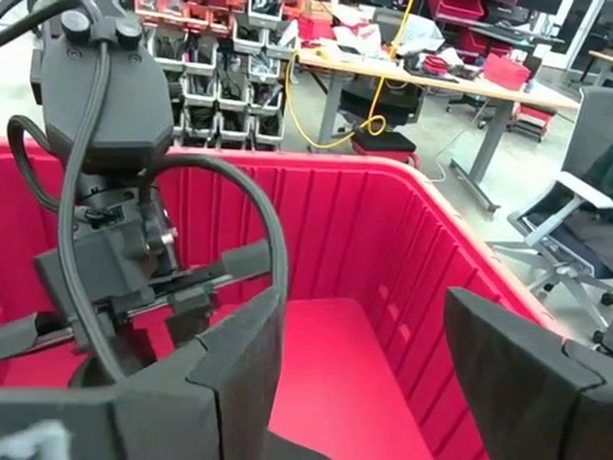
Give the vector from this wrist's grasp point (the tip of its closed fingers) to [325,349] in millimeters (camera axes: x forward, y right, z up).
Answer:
(369, 7, -119)

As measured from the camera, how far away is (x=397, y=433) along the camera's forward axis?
0.409 meters

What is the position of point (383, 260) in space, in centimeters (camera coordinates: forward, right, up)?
(47.7, 9.0, -3.5)

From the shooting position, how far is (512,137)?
3889 mm

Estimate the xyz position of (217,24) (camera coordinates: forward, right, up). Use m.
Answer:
(1.895, -0.401, 0.930)

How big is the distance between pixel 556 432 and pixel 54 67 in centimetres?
24.0

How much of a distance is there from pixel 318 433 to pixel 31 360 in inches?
11.46

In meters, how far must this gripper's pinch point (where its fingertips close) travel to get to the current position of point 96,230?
0.167

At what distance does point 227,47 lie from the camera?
1.982 metres

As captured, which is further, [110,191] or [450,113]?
[450,113]

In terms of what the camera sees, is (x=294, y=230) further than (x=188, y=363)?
Yes

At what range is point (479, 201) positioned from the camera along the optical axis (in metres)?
2.667

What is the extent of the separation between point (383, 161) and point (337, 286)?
0.572ft

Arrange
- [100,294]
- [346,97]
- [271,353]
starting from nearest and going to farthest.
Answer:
1. [271,353]
2. [100,294]
3. [346,97]

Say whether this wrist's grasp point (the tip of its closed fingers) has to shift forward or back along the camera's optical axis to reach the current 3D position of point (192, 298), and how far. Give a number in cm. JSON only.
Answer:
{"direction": "forward", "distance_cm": 15.4}

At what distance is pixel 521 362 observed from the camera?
7.0 centimetres

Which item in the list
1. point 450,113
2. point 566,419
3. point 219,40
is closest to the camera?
point 566,419

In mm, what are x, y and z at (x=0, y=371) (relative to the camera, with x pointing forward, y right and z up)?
(390, -282, -130)

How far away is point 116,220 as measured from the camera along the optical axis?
0.222m

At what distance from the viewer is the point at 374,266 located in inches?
19.43

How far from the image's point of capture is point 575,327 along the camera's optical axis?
1.856m

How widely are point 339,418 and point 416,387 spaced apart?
0.085m

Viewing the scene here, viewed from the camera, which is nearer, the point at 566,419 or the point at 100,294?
the point at 566,419

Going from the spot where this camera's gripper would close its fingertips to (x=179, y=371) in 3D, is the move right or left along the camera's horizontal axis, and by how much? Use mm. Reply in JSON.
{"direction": "left", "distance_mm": 34}

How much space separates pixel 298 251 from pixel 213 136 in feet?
5.838

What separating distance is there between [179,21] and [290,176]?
177.3cm

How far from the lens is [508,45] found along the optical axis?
3720 mm
